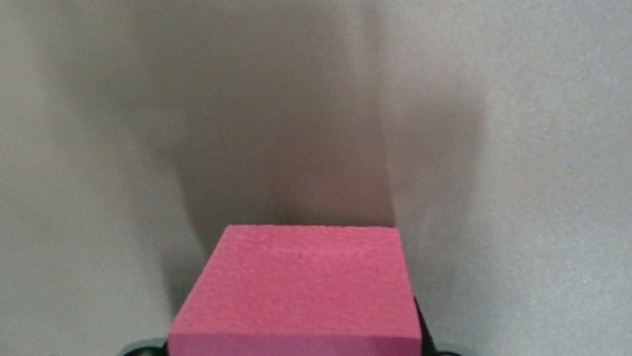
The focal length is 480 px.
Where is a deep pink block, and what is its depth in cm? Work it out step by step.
Location: (295, 339)
Endpoints: (169, 333), (420, 333)
Size in the image = 420 - 169 = 251 px
Real size ≈ 5.6 cm
Depth = focal length · real size / size in the image = 480 · 5.6 / 251 = 10.7 cm
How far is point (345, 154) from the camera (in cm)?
15.8
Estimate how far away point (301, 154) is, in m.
0.16
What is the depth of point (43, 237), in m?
0.20
